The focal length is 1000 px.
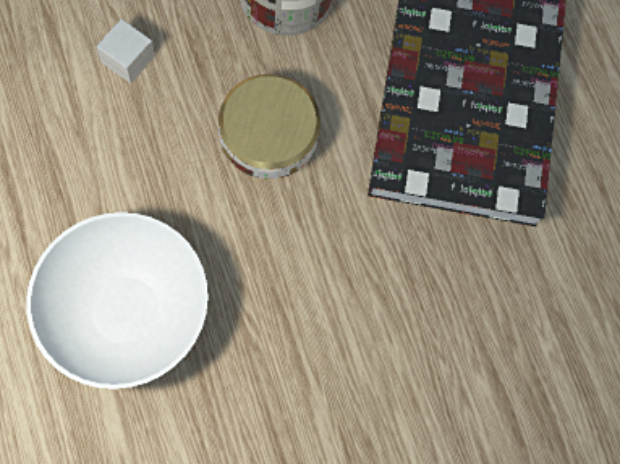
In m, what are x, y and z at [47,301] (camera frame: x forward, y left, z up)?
(0.776, 0.203, -0.054)

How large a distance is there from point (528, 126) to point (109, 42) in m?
0.362

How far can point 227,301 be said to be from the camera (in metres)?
0.815

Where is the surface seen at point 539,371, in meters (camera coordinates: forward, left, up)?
(0.817, -0.188, -0.113)

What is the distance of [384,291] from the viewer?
825mm

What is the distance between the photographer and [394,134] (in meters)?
0.836

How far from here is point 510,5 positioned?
34.47 inches

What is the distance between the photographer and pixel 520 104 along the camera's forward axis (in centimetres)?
85.1

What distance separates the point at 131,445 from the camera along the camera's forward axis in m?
0.781

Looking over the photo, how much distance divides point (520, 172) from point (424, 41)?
142 millimetres

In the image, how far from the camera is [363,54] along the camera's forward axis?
34.66 inches

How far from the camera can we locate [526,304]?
831 mm

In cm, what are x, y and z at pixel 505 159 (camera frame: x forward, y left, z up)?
(83.7, -16.6, 6.2)

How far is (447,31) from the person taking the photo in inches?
34.05
